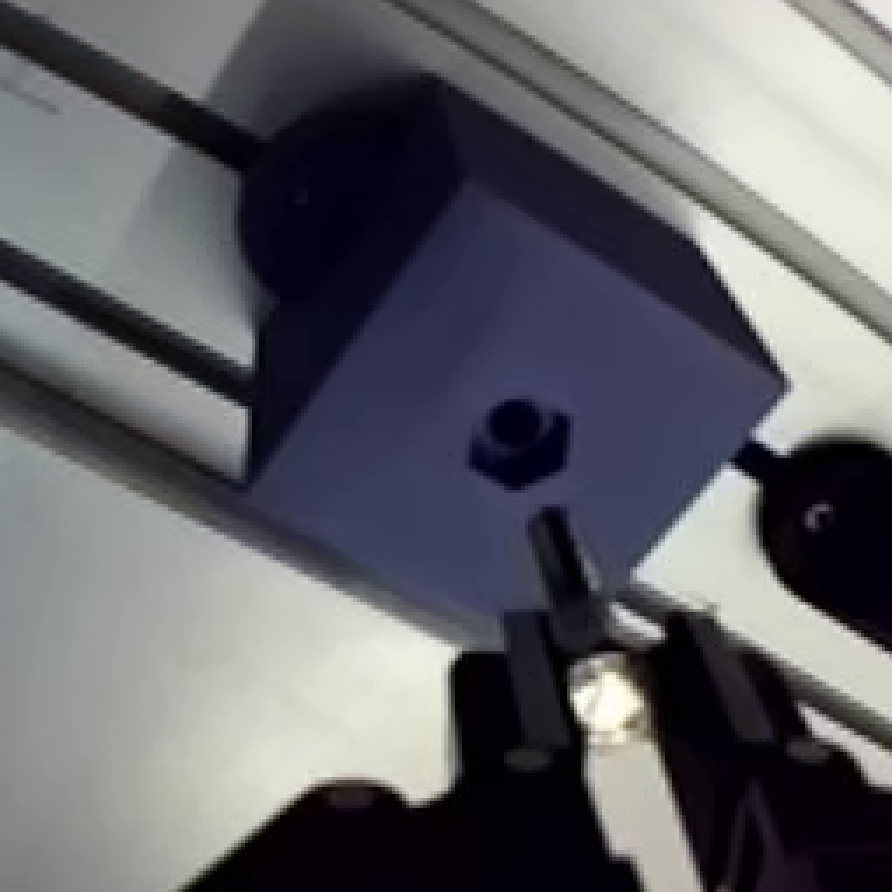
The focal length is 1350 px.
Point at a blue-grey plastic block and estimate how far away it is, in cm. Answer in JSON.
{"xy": [480, 285], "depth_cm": 22.8}
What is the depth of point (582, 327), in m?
0.23
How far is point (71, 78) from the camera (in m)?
0.27
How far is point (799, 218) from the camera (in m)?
0.29
